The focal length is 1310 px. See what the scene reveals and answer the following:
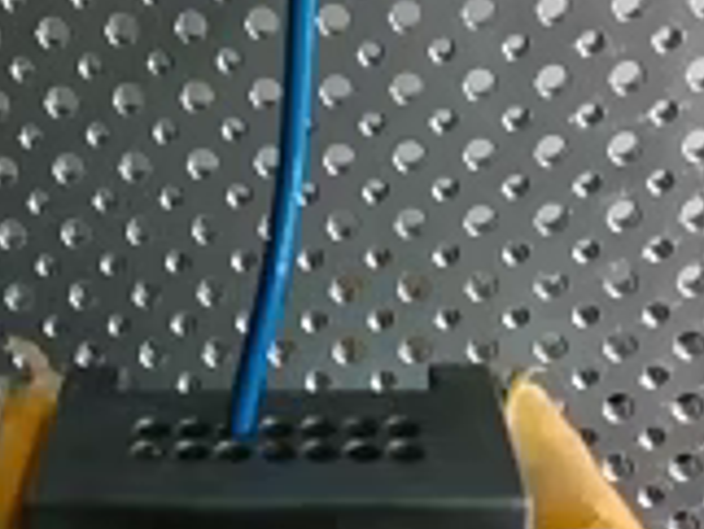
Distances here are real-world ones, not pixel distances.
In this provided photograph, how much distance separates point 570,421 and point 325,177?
10.7 cm

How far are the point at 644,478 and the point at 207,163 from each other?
0.165 m

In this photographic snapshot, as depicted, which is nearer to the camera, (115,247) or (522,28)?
(522,28)

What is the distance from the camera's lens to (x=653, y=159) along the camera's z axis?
37.7 centimetres

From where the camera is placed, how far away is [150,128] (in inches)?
14.87

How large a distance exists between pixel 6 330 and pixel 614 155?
189mm

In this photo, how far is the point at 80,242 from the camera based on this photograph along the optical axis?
0.391 meters

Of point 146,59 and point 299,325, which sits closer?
point 146,59

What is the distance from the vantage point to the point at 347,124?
1.229ft

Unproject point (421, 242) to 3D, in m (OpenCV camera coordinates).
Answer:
(0.020, -0.006, 0.388)

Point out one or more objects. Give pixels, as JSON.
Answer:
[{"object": "blue cable", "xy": [299, 150]}]

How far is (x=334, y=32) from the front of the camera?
367 mm

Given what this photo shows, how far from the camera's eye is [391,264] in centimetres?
39.0

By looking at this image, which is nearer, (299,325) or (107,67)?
(107,67)

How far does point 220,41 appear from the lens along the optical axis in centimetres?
36.8

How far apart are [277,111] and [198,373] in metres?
0.087

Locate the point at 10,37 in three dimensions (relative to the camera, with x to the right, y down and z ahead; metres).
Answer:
(-0.097, -0.065, 0.369)

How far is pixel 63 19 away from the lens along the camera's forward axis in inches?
14.46
